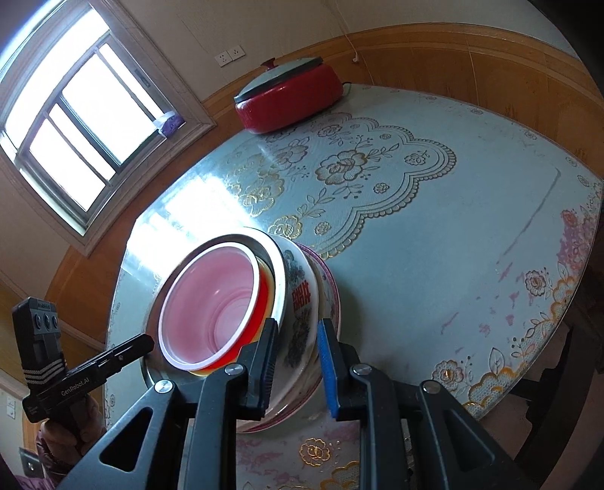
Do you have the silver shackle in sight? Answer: nope
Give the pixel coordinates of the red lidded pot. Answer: (291, 94)
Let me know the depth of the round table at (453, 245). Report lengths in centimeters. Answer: around 19.2 cm
